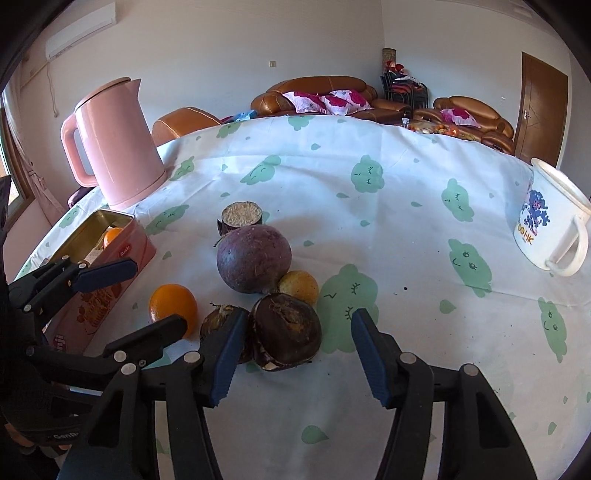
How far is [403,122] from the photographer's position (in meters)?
1.407

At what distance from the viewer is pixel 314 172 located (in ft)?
0.926

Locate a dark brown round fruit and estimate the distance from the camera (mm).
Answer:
(286,330), 109 mm

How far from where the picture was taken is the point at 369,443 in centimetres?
8.4

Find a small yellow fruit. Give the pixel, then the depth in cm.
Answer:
[299,286], 14.2 cm

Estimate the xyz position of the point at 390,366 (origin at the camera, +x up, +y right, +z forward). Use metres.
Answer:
(-0.040, 0.033, 0.069)

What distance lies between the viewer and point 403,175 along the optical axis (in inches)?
10.06

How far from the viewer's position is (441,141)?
24.0cm

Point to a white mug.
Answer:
(550, 229)

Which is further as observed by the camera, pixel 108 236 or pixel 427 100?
pixel 427 100

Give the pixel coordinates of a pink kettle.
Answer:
(114, 144)

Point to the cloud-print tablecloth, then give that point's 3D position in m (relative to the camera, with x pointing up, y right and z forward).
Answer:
[406,192], at (0.074, 0.130, 0.243)

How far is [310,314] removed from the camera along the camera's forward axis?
120 millimetres

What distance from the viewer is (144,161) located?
0.303 m

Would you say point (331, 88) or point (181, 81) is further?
point (331, 88)

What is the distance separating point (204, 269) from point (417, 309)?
0.173 m

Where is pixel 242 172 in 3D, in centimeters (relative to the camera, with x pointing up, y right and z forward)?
(12.1, -8.3, 31.5)

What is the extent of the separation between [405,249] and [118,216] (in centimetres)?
31.3

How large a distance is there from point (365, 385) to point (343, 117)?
1.098 feet

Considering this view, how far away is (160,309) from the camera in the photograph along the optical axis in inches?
4.95

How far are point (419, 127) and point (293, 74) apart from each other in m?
1.819

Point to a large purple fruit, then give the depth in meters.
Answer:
(253, 258), 0.136 meters
